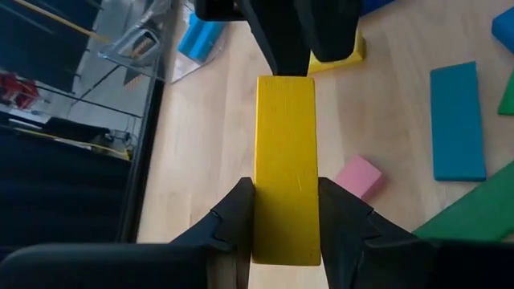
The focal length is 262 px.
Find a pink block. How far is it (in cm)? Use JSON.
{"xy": [358, 174], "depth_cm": 18.2}
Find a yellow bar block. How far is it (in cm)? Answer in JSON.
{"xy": [286, 152], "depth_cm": 9.9}
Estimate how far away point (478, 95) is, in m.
0.151
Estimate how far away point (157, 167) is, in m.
0.383
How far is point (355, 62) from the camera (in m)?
0.223
